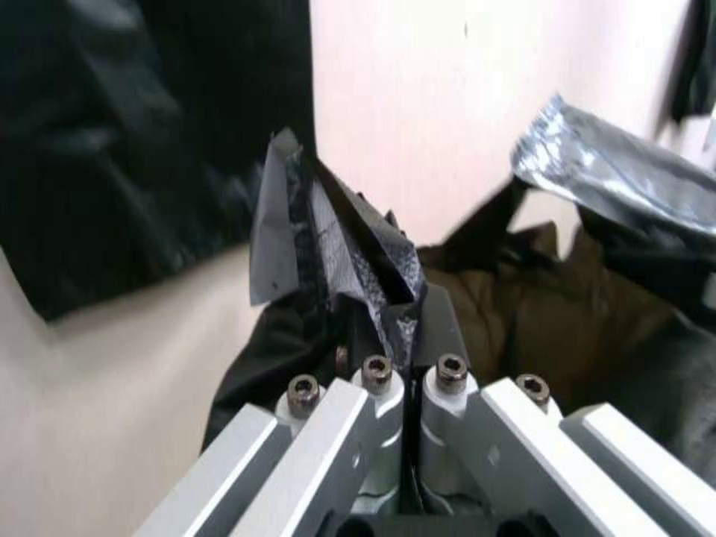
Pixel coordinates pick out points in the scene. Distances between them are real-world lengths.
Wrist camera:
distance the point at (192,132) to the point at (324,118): 6.0 inches
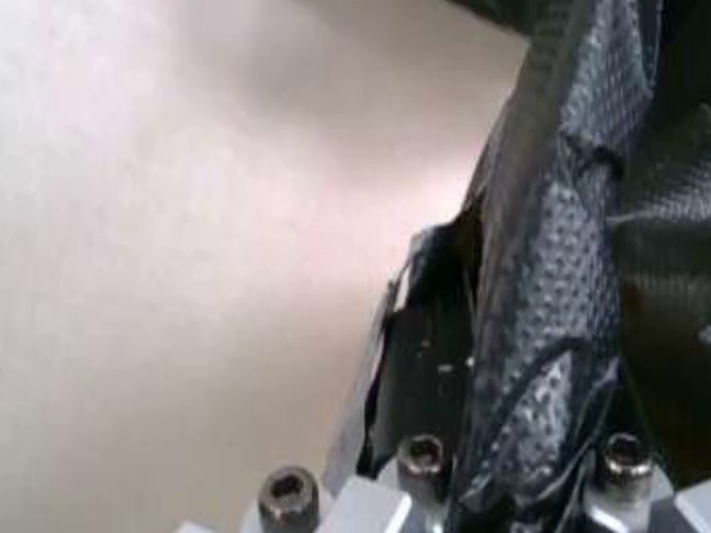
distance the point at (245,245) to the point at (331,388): 3.8 inches
